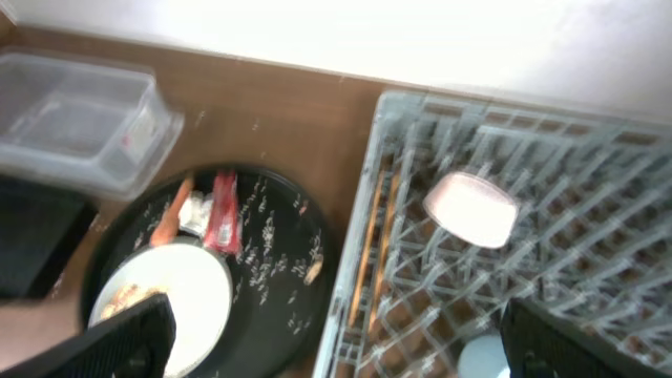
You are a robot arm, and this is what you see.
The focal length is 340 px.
the spot at pixel (124, 352) depth from viewpoint: 0.074 meters
the spot at pixel (649, 207) depth from viewpoint: 0.517 meters
the spot at pixel (365, 142) depth from viewpoint: 0.623 meters
the spot at pixel (377, 270) depth from viewpoint: 0.475 meters
the spot at pixel (588, 76) depth from viewpoint: 0.582 meters
the spot at pixel (473, 356) depth from viewpoint: 0.392 meters
